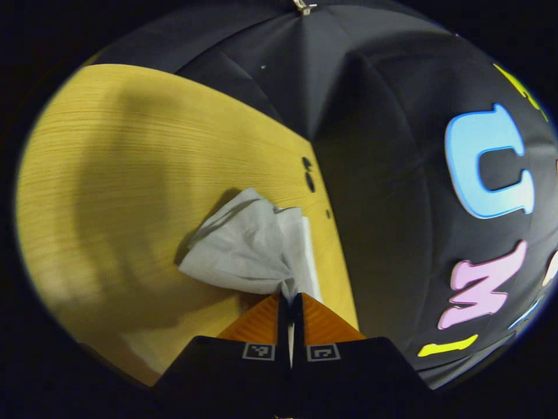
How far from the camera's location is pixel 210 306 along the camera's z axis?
0.12 metres

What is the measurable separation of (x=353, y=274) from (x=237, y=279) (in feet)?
1.72

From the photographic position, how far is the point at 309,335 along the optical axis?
75mm

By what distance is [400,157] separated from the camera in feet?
1.12

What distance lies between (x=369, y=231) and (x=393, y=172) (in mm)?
195

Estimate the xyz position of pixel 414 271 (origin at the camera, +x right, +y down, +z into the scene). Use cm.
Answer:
(37.1, 19.5, 38.8)

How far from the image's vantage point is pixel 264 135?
276 mm

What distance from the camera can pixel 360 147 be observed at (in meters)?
0.40

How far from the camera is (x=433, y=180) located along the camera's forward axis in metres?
0.30

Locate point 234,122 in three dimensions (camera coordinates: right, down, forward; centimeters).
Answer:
(-6.0, -12.8, 21.3)

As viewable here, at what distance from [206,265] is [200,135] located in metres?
0.14

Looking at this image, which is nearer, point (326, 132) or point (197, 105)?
point (197, 105)

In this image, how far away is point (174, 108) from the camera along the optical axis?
0.13 metres

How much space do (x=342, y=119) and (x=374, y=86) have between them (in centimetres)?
13.9

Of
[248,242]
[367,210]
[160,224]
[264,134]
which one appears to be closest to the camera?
[160,224]

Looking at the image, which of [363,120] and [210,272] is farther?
[363,120]

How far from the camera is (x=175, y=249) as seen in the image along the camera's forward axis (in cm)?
11.6

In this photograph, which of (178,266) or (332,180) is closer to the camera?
(178,266)

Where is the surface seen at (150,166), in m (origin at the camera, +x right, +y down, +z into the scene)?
(-0.096, -0.036, 0.111)

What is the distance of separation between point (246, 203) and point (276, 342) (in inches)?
5.22

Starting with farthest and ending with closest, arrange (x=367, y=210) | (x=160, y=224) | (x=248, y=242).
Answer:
(x=367, y=210)
(x=248, y=242)
(x=160, y=224)

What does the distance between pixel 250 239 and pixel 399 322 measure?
2.191 ft

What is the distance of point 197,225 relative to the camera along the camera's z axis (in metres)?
0.14
